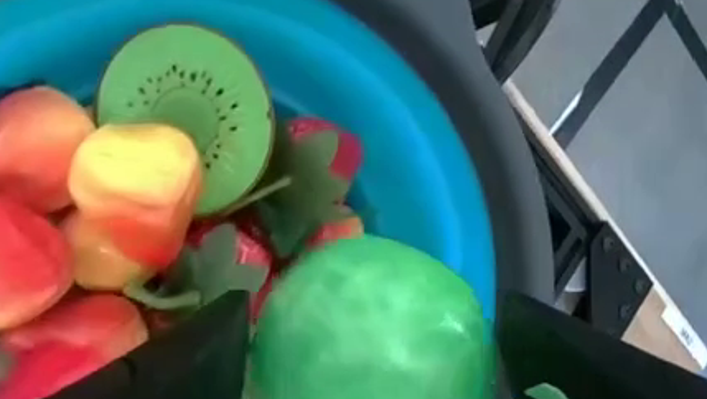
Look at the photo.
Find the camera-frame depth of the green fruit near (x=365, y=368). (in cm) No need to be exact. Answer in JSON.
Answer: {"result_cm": 9}
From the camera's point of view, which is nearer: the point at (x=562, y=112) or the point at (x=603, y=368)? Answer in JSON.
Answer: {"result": "point at (x=603, y=368)"}
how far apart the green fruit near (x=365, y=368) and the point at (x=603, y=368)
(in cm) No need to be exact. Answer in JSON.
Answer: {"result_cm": 4}
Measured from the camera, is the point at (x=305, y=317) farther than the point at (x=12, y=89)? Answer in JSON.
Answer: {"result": false}
